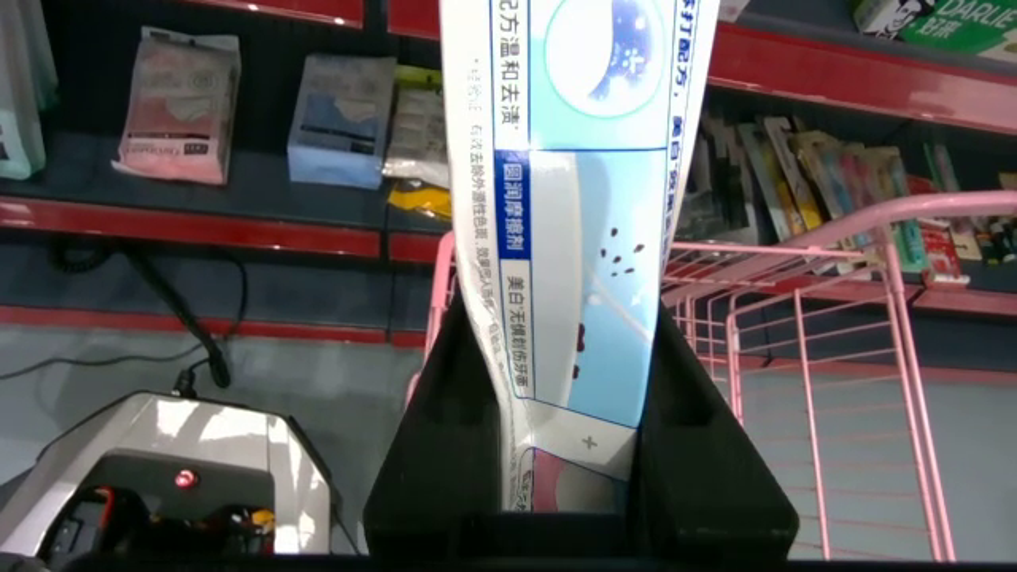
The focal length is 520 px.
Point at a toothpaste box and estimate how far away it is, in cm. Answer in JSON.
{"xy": [344, 102], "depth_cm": 65.3}
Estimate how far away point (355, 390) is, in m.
1.093
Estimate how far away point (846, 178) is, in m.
0.778
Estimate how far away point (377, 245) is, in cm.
67.4
